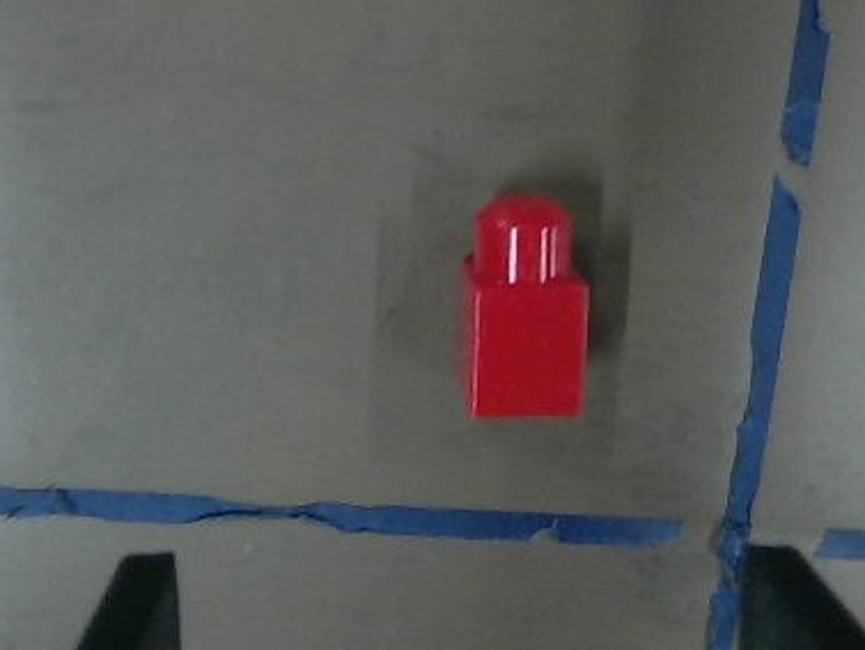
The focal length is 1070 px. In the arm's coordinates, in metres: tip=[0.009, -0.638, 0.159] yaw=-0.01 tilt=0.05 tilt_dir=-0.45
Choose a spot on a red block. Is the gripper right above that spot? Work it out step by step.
Red block: at (526, 297)
Spot straight below the gripper: (394, 324)
Error right in the image ≈ 0.034 m
Error up in the image ≈ 0.014 m
Image right, in the arm's axes = (cos(yaw), sin(yaw)) = (cos(-0.01), sin(-0.01)) = (1.000, -0.010)
Image up, in the arm's axes = (-sin(yaw), cos(yaw)) = (0.010, 1.000)
Move = error right × image right + error up × image up = 0.034 × (1.000, -0.010) + 0.014 × (0.010, 1.000) = (0.034, 0.014) m
Target = tip + move = (0.009, -0.638) + (0.034, 0.014) = (0.043, -0.624) m
Distance to move = √(0.034² + 0.014²) = 0.037 m
Lined up (within 0.02 m)? 0.037 ≥ 0.02, so no
